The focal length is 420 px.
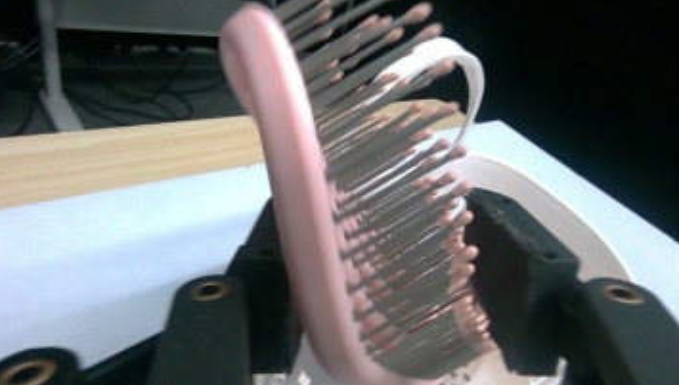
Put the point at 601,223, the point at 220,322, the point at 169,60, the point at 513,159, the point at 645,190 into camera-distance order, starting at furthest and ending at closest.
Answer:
1. the point at 169,60
2. the point at 645,190
3. the point at 513,159
4. the point at 601,223
5. the point at 220,322

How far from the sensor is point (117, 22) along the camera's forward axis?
1421 mm

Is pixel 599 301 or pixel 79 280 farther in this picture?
pixel 79 280

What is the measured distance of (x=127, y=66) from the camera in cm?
174.3

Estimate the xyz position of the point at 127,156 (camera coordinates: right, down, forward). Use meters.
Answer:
(-0.160, -0.027, 0.317)

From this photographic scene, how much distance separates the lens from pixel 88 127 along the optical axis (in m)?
1.375

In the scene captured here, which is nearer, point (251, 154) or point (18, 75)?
point (251, 154)

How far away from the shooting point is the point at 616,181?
42.74 inches

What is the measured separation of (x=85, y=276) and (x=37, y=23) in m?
1.445

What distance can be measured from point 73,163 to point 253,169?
124 mm

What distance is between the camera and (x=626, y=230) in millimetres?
434

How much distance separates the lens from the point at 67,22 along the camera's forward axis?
52.53 inches

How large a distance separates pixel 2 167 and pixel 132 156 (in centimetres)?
7.7

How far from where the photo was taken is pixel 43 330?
188mm

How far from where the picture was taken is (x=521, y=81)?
3.907 ft

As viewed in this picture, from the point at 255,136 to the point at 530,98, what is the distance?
1038 mm

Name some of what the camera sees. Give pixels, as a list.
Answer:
- pink hairbrush (329, 205)

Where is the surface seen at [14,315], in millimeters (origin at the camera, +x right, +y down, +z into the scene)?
(-146, 55, 190)
